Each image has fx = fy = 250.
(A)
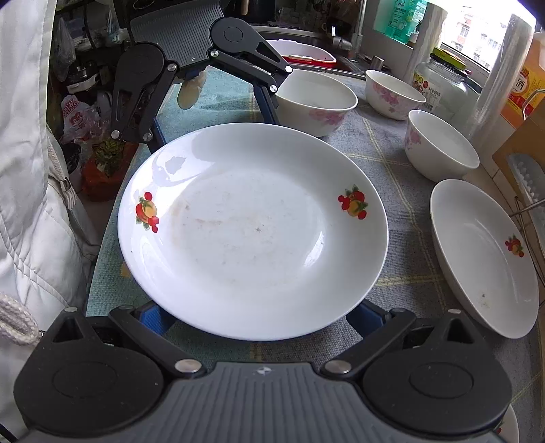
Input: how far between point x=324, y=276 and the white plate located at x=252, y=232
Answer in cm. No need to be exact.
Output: about 5 centimeters
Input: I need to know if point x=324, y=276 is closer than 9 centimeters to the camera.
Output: no
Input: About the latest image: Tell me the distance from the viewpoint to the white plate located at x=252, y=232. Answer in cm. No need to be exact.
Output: about 16 centimeters
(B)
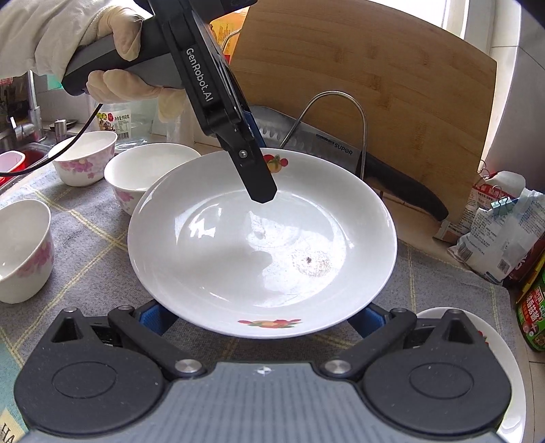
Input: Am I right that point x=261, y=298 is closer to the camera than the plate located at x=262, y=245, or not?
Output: yes
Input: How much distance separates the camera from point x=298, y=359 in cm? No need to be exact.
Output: about 16 centimeters
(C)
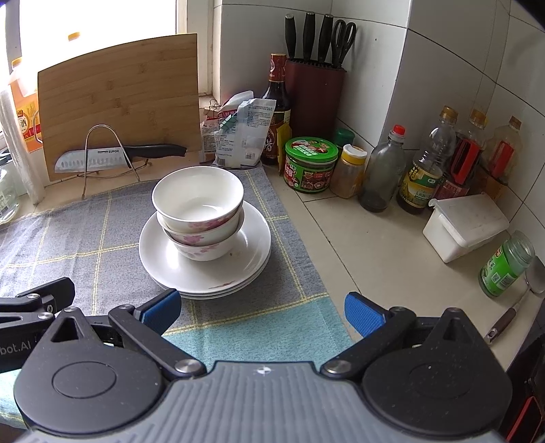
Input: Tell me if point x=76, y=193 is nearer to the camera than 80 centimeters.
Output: yes
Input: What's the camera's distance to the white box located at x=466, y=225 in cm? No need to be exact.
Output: about 36 centimeters
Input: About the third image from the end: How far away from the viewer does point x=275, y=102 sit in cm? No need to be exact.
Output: about 21 centimeters
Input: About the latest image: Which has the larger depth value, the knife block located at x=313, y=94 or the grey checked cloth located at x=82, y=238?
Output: the knife block
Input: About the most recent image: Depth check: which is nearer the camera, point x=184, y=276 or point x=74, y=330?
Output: point x=74, y=330
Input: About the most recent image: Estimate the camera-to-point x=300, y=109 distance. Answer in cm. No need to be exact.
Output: about 49 centimeters
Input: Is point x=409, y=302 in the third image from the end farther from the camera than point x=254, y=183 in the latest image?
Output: no
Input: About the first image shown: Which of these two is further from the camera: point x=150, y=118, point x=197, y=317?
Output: point x=150, y=118
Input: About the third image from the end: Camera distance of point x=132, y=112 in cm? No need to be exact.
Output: about 17 centimeters
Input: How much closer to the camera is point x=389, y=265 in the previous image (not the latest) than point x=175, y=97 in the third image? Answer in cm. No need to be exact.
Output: 31 centimeters
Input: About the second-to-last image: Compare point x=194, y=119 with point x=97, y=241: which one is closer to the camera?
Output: point x=97, y=241
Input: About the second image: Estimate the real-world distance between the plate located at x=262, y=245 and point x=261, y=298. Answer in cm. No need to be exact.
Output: about 4 centimeters
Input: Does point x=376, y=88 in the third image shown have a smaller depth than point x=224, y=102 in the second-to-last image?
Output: no
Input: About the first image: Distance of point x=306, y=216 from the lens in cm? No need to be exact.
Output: about 18 centimeters
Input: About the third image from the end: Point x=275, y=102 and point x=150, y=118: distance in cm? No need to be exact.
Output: about 11 centimeters
